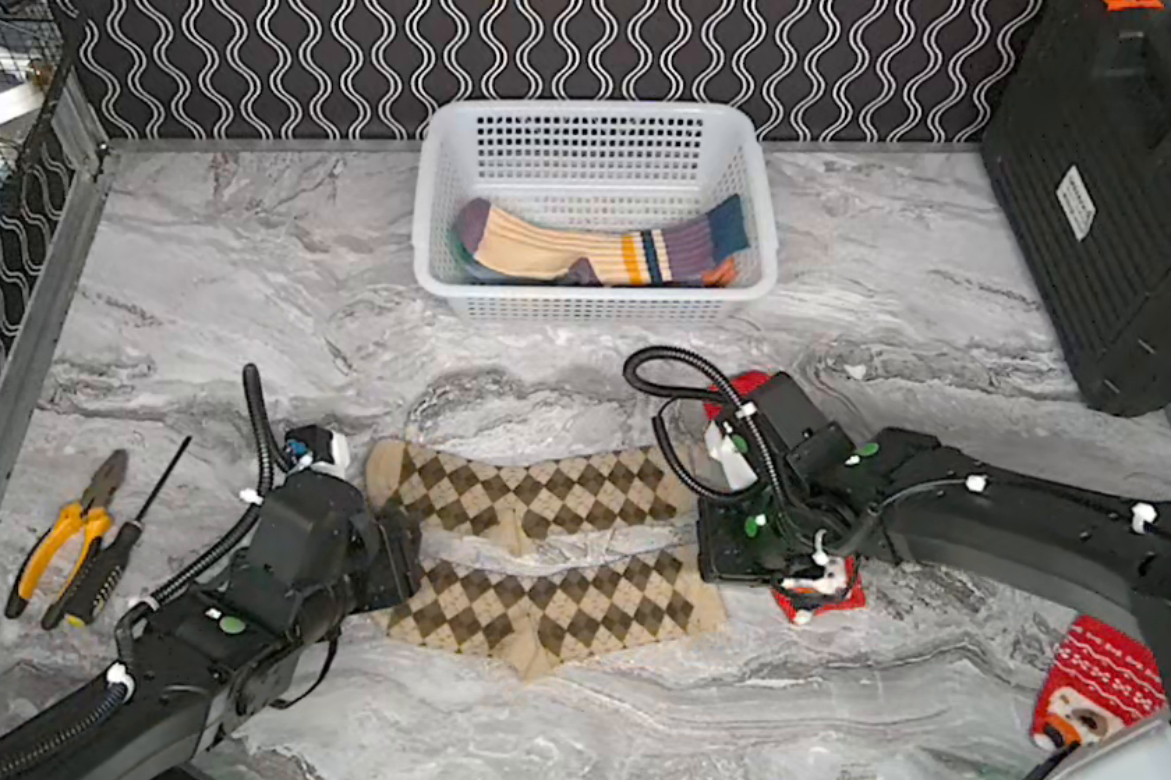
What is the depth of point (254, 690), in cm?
62.6
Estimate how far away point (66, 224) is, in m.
1.22
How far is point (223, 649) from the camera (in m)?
0.63
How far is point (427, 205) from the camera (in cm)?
103.6
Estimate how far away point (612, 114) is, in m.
1.24
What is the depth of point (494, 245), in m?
1.10
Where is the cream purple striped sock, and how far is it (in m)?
(488, 238), 1.104 m
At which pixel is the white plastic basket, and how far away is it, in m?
(544, 212), 1.158 m
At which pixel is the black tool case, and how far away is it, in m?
(1117, 204), 0.935 m
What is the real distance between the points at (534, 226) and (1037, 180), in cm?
52.3
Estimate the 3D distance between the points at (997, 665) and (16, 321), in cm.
100.9
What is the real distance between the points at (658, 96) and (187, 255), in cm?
56.1
